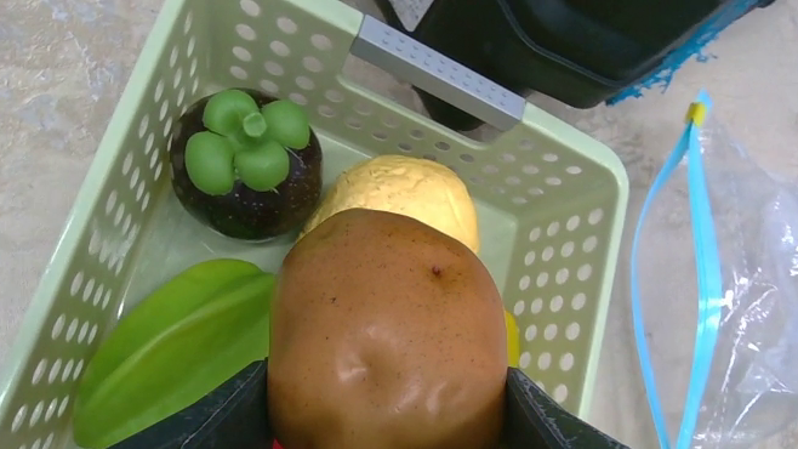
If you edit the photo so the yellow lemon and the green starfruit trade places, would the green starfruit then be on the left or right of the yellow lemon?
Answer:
right
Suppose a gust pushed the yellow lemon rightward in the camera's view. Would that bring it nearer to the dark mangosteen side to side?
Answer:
no
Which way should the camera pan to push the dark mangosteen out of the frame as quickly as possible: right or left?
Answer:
right
